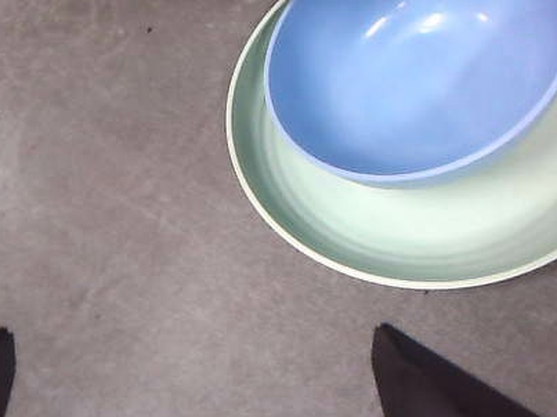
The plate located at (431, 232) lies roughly 21.6cm from the fingertips.
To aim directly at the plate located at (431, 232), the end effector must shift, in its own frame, down.
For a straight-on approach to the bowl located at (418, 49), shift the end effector 11.8cm right and 2.6cm up.
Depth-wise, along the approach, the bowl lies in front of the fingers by 23.1cm.
